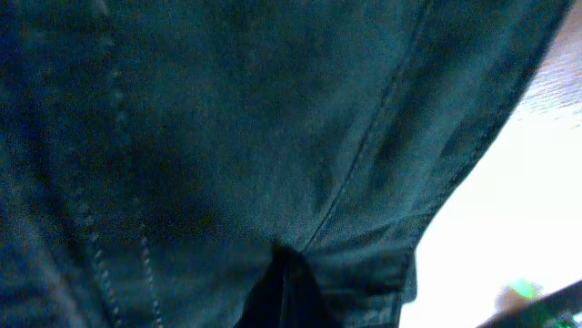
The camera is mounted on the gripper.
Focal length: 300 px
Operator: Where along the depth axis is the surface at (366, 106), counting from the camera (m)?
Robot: ~0.096 m
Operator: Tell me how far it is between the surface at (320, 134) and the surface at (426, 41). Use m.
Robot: ~0.042 m
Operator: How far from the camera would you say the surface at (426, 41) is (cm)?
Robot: ~8.8 cm
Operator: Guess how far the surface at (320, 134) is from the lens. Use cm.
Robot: ~9.7 cm
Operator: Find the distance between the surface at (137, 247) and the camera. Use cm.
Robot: ~9.5 cm
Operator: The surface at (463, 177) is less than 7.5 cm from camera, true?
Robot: no
